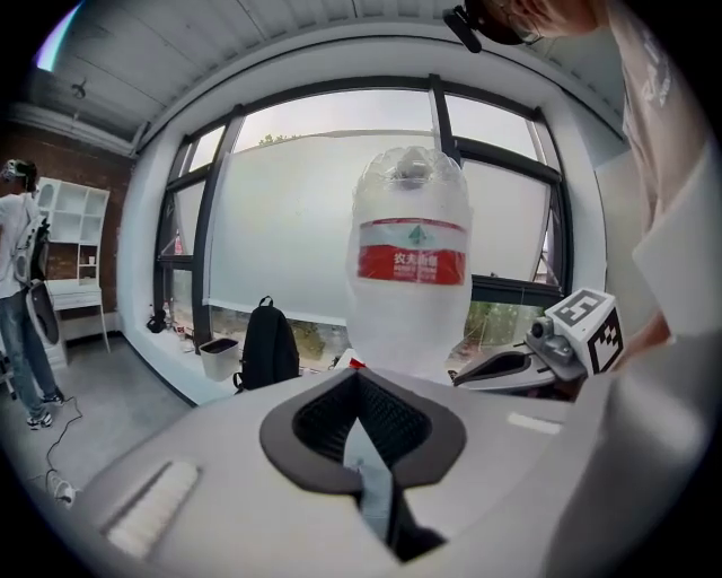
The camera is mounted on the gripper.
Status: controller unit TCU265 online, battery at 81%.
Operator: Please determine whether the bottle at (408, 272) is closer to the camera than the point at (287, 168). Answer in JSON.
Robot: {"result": true}
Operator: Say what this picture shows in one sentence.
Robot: A gripper's camera view of a large clear bottle with a red and white label in a room with big windows and two people.
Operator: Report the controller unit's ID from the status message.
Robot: TCU265
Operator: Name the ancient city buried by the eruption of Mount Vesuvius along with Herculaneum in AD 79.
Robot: Pompeii
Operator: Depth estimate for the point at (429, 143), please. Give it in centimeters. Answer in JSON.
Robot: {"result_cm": 84.5}
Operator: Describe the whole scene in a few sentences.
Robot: A wide fisheye view shows a gripper with dark jaws facing a large clear plastic bottle with a red and white label. Behind it are big dark-framed windows, a black backpack and a waste bin. A person stands near a white shelf and desk on the left, while another person is close by on the right beside a second gripper-like device with black-and-white markers.
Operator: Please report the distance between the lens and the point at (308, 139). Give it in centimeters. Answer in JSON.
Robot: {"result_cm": 94.6}
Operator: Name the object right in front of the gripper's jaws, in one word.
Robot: Bottle
